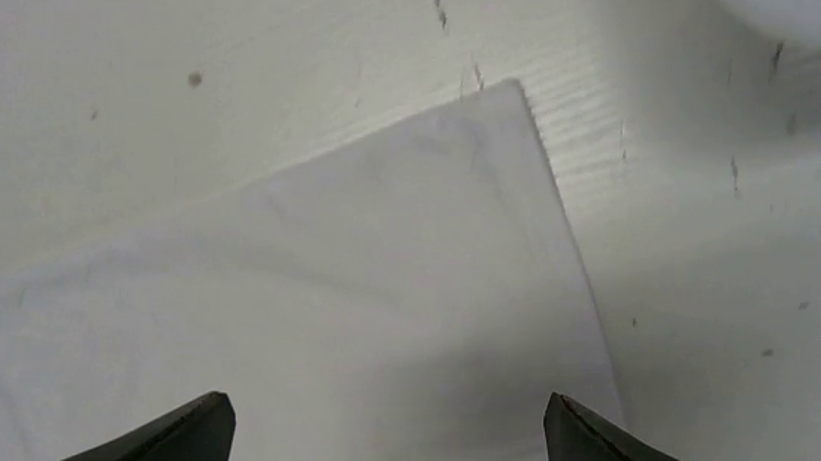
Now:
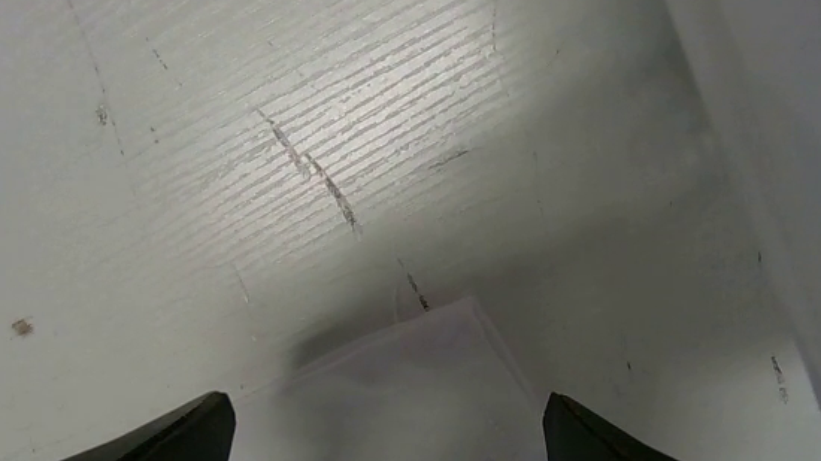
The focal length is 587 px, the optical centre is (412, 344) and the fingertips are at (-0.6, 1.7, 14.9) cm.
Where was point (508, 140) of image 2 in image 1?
out of view
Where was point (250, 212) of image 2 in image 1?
[372, 6]
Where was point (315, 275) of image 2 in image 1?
[409, 57]
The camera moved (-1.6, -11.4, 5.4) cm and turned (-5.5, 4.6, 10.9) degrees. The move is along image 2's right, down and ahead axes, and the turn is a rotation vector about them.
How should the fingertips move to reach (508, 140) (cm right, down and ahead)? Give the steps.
Match in image 1: out of view, so can't triangulate
Depth ≈ 15.0 cm
Right of the camera = (x - centre x) × depth / focal length = (508 - 412) × 15.0 / 587 = 2.5 cm
Down from the camera = (y - centre y) × depth / focal length = (140 - 344) × 15.0 / 587 = -5.2 cm
Offset = (right, down, depth) - fingertips = (2.5, -5.2, 15.0) - (-0.6, 1.7, 14.9) = (3.1, -6.9, 0.1) cm
Between the fingers? no
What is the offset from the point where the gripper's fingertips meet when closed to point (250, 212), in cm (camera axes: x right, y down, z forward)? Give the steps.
Match in image 1: (372, 6)
Lens distortion: small
Corrected for the turn = (372, 6) rotated by (5.5, -4.6, -10.9) degrees = (246, -59)
Shift in y = -59 - 212 = -271 px
Pixels from centre = -59 - 344 = -403 px
Depth = (focal length × move down - pixels from centre × move ahead) / shift = (587 × (-11.4) - (-403) × 5.4) / (-271) = (-6691.8 - (-2176.2)) / (-271) = -4515.6 / (-271) = 16.7 cm
Right of the camera = (x - centre x) × depth / focal length = (250 - 412) × 16.7 / 587 = -4.6 cm
Down from the camera = (y - centre y) × depth / focal length = (212 - 344) × 16.7 / 587 = -3.8 cm
Offset = (right, down, depth) - fingertips = (-4.6, -3.8, 16.7) - (-0.6, 1.7, 14.9) = (-4.0, -5.5, 1.8) cm
Between the fingers? no
